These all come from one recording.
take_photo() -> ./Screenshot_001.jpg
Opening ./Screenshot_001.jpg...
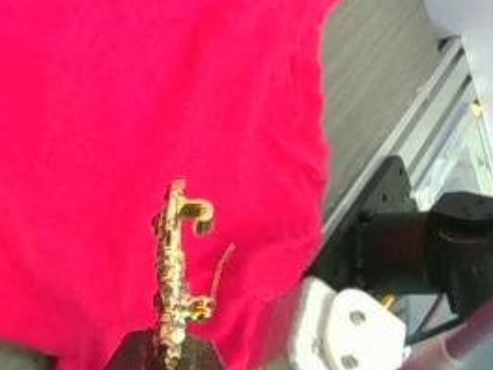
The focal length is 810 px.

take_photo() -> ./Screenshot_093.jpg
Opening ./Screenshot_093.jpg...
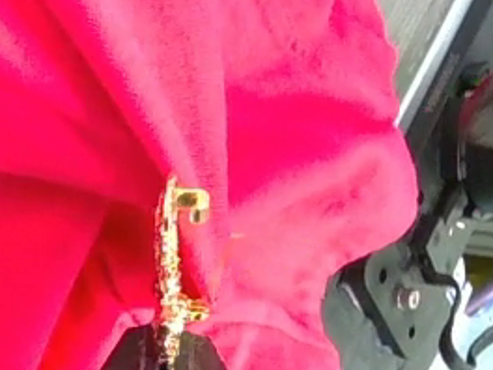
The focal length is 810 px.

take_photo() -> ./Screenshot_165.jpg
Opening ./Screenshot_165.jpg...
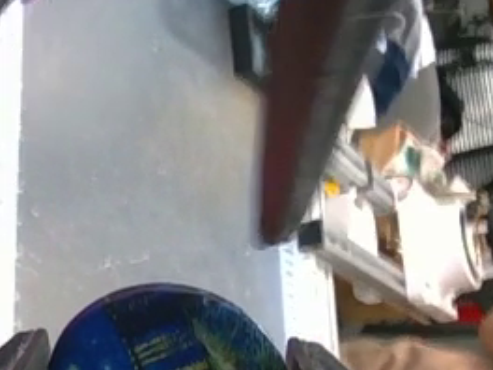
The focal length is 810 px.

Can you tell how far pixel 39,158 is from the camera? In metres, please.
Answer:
Measured from the camera, pixel 39,158 is 0.47 m away.
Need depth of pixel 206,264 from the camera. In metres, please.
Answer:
The distance from the camera to pixel 206,264 is 0.61 m.
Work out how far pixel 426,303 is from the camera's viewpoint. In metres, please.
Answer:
In this image, the depth of pixel 426,303 is roughly 1.02 m.
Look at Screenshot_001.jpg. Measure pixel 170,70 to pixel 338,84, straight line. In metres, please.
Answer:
From pixel 170,70 to pixel 338,84 it is 0.21 m.
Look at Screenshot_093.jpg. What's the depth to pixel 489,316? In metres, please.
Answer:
Relative to the camera, pixel 489,316 sits at a depth of 0.43 m.
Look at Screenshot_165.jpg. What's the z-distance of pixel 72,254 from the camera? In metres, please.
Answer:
The photo places pixel 72,254 at a depth of 0.47 m.
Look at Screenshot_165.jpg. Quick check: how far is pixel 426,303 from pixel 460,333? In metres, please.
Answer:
Measured point to point, pixel 426,303 and pixel 460,333 are 0.16 m apart.
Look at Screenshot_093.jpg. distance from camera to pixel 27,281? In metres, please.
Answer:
The depth of pixel 27,281 is 0.16 m.
